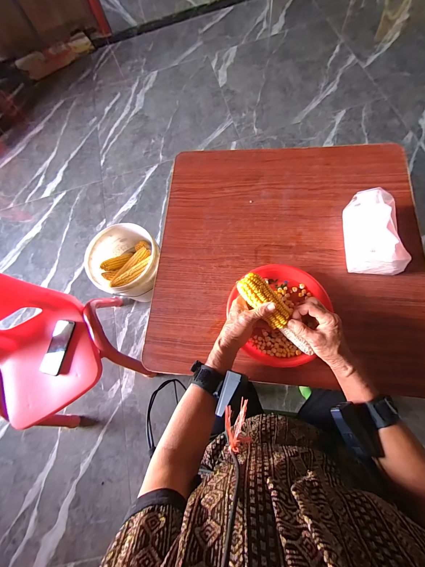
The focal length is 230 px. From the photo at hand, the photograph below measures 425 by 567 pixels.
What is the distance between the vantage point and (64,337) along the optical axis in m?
0.674

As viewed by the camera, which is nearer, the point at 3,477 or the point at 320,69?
the point at 3,477

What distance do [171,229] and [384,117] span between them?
4.805 ft

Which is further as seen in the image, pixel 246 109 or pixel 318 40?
pixel 318 40

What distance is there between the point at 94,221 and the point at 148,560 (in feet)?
4.091

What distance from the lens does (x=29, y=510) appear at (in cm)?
75.8

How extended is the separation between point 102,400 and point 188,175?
33.57 inches

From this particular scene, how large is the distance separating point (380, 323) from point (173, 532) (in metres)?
0.469

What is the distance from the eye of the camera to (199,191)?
0.598 metres

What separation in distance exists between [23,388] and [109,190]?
986mm

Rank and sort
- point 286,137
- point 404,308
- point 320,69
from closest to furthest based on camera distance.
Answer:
point 404,308 → point 286,137 → point 320,69

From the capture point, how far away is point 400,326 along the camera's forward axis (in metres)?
0.446

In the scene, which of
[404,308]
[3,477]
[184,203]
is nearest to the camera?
[404,308]

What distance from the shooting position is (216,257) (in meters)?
0.543

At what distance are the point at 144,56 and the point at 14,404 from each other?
86.47 inches

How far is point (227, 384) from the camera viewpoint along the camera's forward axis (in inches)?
14.42

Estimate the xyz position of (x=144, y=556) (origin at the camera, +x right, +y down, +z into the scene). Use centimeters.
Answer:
(-6.0, 23.9, 19.9)

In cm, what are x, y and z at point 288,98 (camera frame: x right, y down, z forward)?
(44.5, -108.5, 133.8)

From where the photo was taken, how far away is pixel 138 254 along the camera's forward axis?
0.877 metres

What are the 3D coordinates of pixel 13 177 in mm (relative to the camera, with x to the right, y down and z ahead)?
(-1121, -599, 1284)

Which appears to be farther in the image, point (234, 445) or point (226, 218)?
point (226, 218)

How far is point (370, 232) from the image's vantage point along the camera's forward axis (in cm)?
45.4

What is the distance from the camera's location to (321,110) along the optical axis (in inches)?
51.33
